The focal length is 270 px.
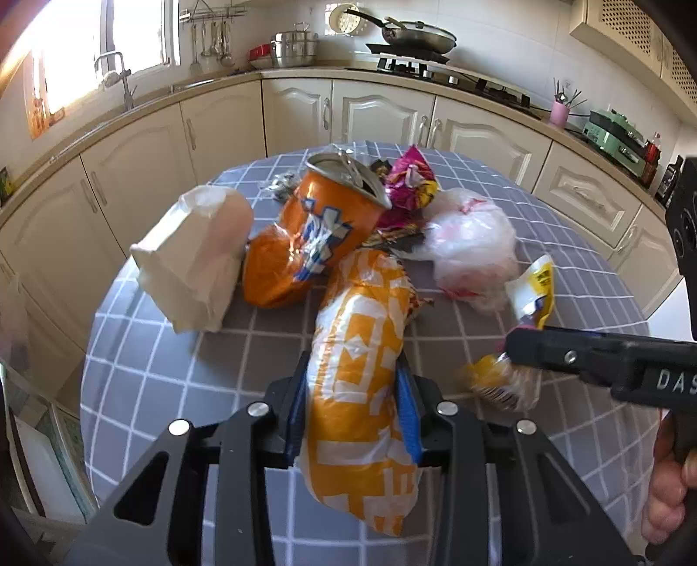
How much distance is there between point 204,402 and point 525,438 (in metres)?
0.15

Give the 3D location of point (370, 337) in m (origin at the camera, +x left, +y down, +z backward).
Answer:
(-0.008, 0.018, -0.104)

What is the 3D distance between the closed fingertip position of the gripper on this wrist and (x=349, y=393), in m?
0.04

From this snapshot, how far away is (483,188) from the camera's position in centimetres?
30.2

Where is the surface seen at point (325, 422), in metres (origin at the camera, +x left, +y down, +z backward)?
(0.009, 0.048, -0.090)

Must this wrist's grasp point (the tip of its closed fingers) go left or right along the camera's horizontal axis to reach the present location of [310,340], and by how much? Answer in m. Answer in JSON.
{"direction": "left", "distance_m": 0.023}

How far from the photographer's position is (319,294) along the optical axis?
0.580ft

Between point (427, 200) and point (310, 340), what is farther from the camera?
point (427, 200)

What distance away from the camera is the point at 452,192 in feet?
0.69

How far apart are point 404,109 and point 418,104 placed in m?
0.06

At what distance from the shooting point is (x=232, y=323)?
0.16m

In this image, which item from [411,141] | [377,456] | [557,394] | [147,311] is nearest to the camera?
[377,456]

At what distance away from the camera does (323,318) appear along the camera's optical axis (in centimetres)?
11.7

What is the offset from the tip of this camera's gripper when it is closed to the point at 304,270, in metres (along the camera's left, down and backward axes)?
(0.023, -0.045, -0.001)

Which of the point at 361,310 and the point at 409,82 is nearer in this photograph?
the point at 361,310

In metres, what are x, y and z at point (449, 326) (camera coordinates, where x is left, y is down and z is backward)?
(-0.065, 0.023, -0.167)

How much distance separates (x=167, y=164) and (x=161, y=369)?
1023mm

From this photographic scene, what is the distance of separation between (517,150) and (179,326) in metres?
0.94

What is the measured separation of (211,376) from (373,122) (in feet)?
3.30

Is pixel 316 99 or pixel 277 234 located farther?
pixel 316 99

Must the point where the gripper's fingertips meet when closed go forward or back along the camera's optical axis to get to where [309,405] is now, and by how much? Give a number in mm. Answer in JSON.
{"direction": "back", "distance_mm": 35}

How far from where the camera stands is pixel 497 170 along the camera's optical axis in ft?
2.41

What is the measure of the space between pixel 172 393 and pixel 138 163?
0.99 m

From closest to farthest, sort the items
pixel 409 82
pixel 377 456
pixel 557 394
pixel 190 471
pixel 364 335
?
1. pixel 190 471
2. pixel 377 456
3. pixel 364 335
4. pixel 557 394
5. pixel 409 82

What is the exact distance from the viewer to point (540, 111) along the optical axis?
2.607ft

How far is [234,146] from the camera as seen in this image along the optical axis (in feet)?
3.32

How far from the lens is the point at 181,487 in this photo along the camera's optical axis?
4.3cm
